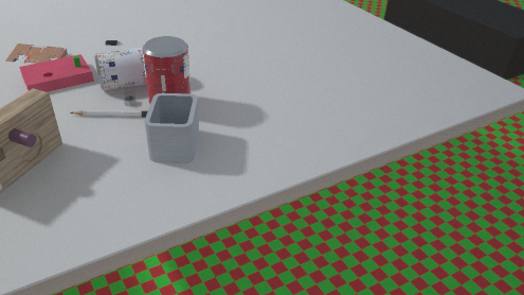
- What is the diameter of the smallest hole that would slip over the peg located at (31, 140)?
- 1.8 cm
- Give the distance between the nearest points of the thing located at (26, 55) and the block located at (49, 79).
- 1.5 cm
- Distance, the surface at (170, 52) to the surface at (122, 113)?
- 13.5 cm
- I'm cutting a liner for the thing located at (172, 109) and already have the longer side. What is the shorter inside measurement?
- 5.5 cm
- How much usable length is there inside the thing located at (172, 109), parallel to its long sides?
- 7.8 cm
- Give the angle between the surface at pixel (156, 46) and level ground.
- 0 degrees
